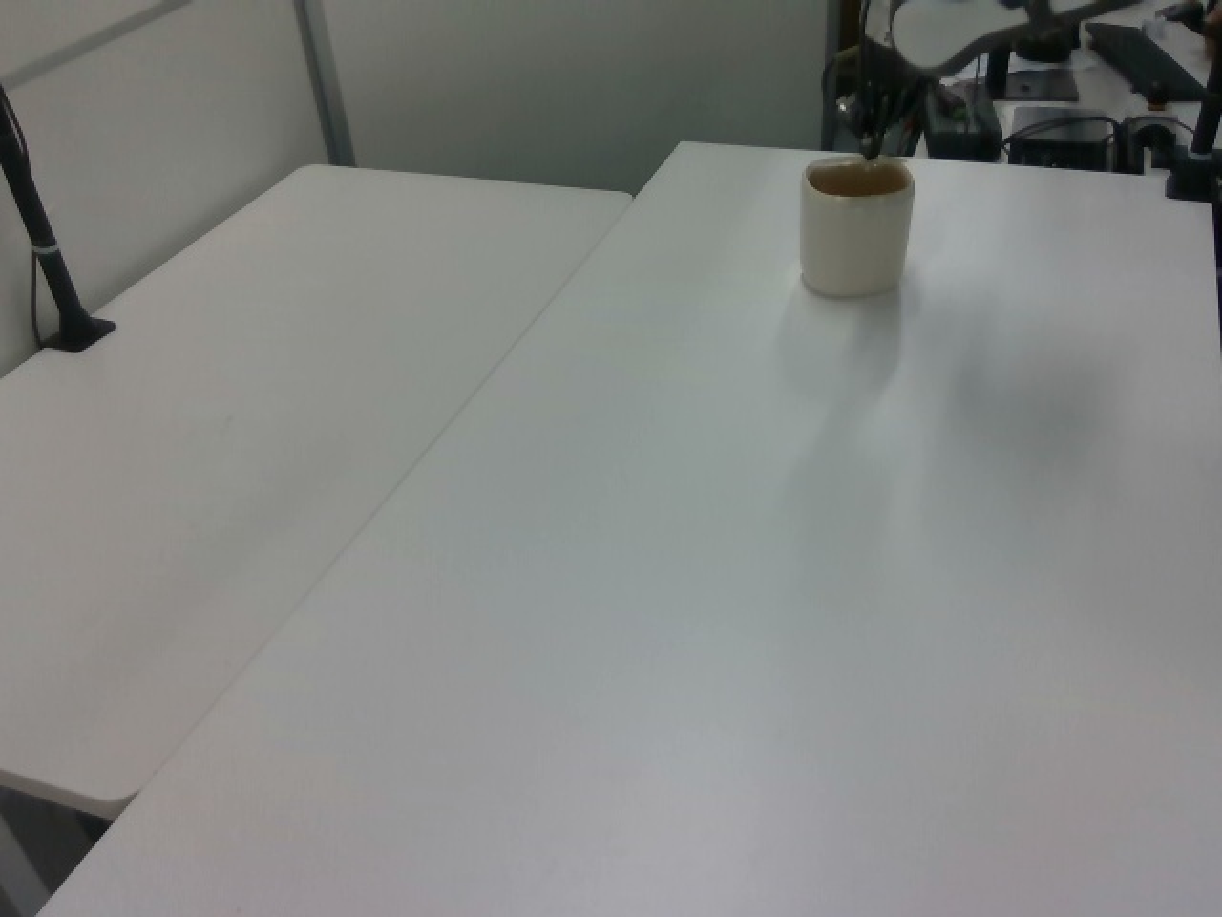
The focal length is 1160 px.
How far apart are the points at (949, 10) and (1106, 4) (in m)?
0.14
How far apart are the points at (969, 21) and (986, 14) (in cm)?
1.7
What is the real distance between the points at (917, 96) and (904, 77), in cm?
8.9
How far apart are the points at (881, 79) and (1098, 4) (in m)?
0.32
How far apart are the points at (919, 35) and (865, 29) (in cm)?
17.1
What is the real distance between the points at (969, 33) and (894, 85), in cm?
22.4
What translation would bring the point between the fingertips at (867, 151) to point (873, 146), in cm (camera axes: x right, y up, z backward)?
0.2, 0.1, 2.3
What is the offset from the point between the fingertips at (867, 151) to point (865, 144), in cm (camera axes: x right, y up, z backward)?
-0.8, 0.2, 2.6
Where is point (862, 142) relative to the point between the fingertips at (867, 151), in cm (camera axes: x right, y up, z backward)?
-1.2, 0.5, 2.4
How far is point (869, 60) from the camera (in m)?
1.25
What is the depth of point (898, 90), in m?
1.31
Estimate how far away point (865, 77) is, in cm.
127.4
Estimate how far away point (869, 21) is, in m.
1.21
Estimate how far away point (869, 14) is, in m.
1.21
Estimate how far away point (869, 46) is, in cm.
125.2
